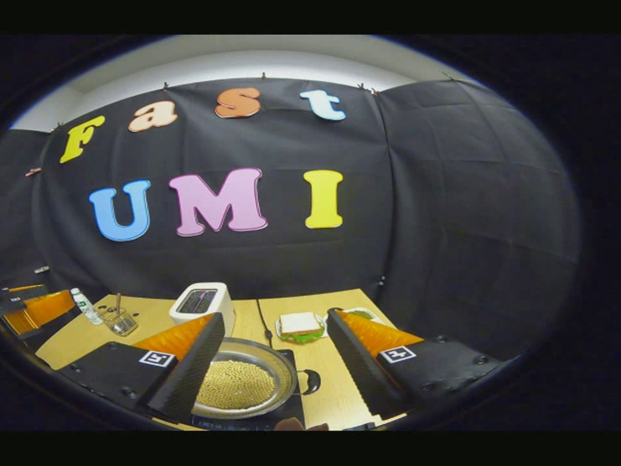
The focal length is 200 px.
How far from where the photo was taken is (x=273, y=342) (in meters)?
0.44

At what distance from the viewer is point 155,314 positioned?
498 mm

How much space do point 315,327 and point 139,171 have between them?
92.6 centimetres

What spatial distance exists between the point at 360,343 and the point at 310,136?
2.603 feet

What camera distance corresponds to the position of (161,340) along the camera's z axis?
6.7 cm

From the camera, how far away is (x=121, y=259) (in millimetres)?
557

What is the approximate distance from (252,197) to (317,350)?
24.00 inches

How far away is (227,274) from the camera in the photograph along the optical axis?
0.72m

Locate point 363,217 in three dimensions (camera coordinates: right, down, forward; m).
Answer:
(0.235, -0.078, 0.838)

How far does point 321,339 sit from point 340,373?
0.478 feet

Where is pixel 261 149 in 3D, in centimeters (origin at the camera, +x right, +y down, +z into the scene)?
(-16.8, -36.3, 65.7)

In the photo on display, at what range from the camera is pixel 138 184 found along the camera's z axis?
0.53 meters

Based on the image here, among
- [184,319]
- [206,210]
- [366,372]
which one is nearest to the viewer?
[366,372]

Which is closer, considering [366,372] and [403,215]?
[366,372]

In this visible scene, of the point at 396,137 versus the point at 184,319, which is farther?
the point at 396,137

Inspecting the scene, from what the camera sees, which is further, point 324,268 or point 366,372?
point 324,268

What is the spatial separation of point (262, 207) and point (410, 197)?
2.165 ft

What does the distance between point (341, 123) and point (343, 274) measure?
776mm

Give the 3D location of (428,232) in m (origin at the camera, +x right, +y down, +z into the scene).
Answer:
(0.538, -0.016, 0.742)

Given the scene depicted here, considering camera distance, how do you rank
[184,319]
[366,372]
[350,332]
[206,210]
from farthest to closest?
[206,210] > [184,319] > [350,332] > [366,372]

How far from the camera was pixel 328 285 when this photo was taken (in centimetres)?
86.9

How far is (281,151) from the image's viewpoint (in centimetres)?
68.0

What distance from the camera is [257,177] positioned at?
0.68m
